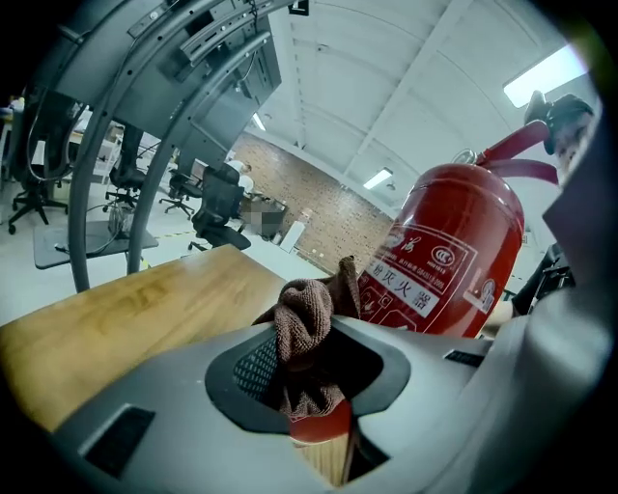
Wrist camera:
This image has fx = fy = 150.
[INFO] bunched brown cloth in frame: 1
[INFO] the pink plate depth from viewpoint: Pink plate not found
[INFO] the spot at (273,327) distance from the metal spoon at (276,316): Not in view
